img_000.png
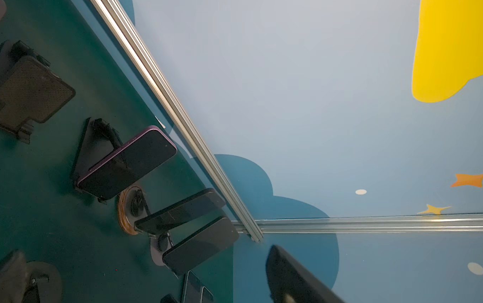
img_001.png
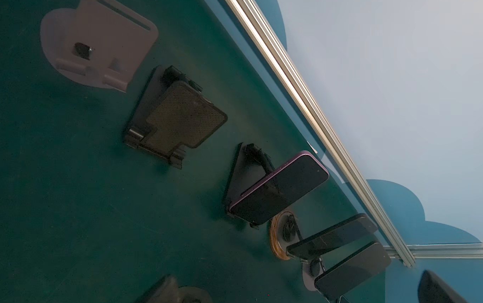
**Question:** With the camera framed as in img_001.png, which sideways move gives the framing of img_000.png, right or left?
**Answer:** Right

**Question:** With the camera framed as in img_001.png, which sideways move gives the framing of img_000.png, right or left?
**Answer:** Right

